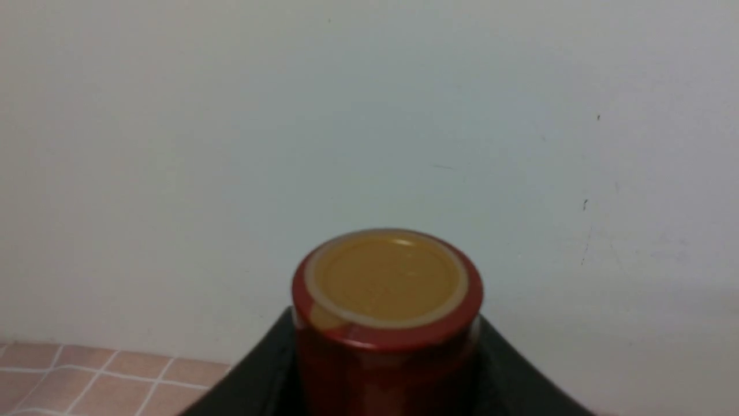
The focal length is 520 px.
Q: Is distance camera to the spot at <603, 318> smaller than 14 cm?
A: No.
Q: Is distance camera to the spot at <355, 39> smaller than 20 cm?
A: No.
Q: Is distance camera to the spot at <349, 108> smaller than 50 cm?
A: Yes.
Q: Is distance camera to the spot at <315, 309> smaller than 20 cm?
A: Yes.
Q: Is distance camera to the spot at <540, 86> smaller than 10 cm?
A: No.
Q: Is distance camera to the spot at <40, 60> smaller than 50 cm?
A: Yes.
